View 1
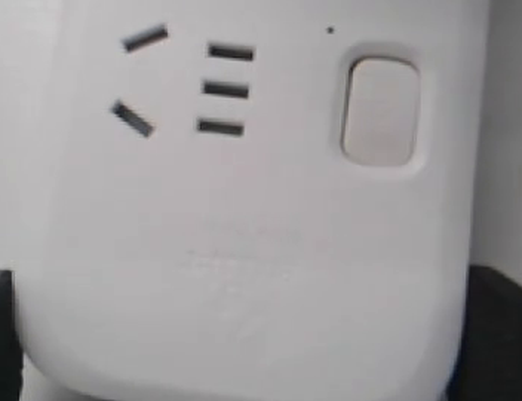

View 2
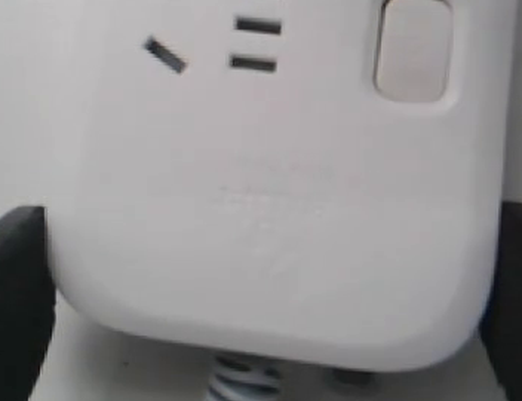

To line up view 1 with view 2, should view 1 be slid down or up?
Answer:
Up
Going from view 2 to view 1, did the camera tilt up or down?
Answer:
Up
